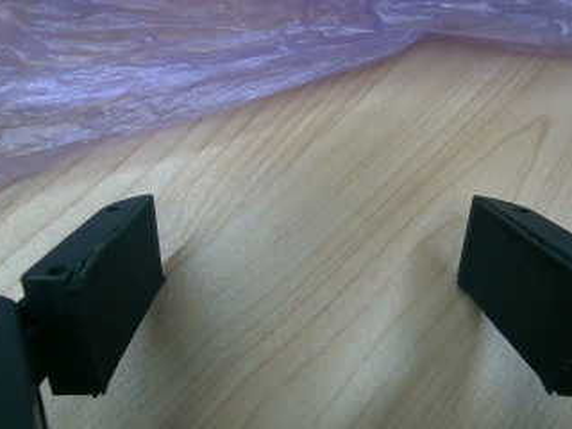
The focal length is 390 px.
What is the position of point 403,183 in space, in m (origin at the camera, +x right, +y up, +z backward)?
(0.035, 0.009, -0.115)

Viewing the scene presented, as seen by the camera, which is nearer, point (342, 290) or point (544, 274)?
point (544, 274)

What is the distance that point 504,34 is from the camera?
0.144 metres

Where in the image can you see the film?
(124, 81)

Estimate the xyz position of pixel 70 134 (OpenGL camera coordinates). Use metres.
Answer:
(-0.068, 0.025, -0.120)

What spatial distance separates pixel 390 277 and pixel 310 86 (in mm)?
70

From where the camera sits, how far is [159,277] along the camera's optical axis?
97mm

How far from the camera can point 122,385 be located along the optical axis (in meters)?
0.089

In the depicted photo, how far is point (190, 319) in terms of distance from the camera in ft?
0.315

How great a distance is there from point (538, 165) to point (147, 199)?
0.114 m

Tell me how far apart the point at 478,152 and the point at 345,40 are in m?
0.062

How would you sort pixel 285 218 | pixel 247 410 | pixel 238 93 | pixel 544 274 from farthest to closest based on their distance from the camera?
1. pixel 238 93
2. pixel 285 218
3. pixel 247 410
4. pixel 544 274

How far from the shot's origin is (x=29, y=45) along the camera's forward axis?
0.138 meters

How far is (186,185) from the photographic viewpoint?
11.3 centimetres

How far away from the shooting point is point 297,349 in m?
0.093

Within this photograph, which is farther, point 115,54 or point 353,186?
point 115,54

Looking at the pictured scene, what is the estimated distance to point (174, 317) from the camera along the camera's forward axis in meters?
0.096
